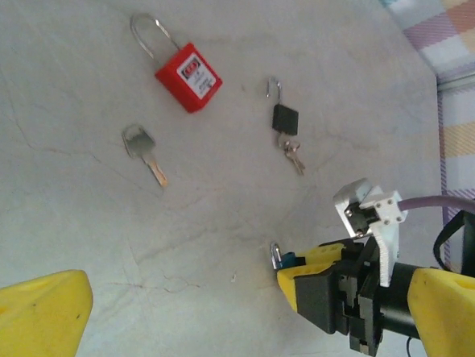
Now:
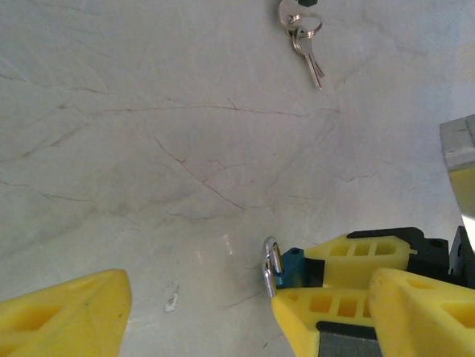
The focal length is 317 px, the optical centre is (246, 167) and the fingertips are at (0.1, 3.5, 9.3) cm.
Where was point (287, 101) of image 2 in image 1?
[285, 183]
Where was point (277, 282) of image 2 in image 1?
[279, 265]
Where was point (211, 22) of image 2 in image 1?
[248, 150]
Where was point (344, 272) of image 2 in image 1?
[314, 260]
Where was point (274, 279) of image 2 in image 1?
[278, 264]
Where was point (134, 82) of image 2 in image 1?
[220, 178]
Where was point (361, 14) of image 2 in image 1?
[326, 132]
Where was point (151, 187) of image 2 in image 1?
[225, 222]
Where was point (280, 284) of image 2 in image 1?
[281, 266]
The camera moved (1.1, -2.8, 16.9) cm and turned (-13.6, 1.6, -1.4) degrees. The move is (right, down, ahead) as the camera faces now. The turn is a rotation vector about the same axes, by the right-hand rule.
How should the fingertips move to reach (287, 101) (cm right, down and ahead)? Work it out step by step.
In image 1: (285, 183)
Lens distortion: small, but the shift is too small to rely on once the turn is undone
Depth ≈ 18.1 cm
Right of the camera = (x − centre x) × depth ÷ focal length = (287 − 246) × 18.1 ÷ 317 = 2.3 cm
Down from the camera = (y − centre y) × depth ÷ focal length = (101 − 167) × 18.1 ÷ 317 = -3.8 cm
From the fingertips = (right, down, depth) − fingertips = (2.3, -3.8, 18.1) − (0.1, 3.5, 9.3) = (2.2, -7.3, 8.8) cm
Is that point where the fingertips would close? no
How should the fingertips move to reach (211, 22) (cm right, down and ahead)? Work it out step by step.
In image 1: (248, 150)
Lens distortion: small
Corrected for the turn = (248, 150) rotated by (13.6, -1.6, 1.4) degrees = (240, 72)
Disparity in y = 72 − 22 = 50 px
Pixels from centre = 72 − 167 = -95 px
Depth = (focal length × move down − pixels from centre × move ahead) ÷ disparity = (317 × (-2.8) − (-95) × 16.9) ÷ 50 = (-887.6 − (-1605.5)) ÷ 50 = 717.9 ÷ 50 = 14.4 cm
Right of the camera = (x − centre x) × depth ÷ focal length = (211 − 246) × 14.4 ÷ 317 = -1.6 cm
Down from the camera = (y − centre y) × depth ÷ focal length = (22 − 167) × 14.4 ÷ 317 = -6.6 cm
From the fingertips = (right, down, depth) − fingertips = (-1.6, -6.6, 14.4) − (0.1, 3.5, 9.3) = (-1.7, -10.1, 5.1) cm
Is that point where the fingertips would close? no
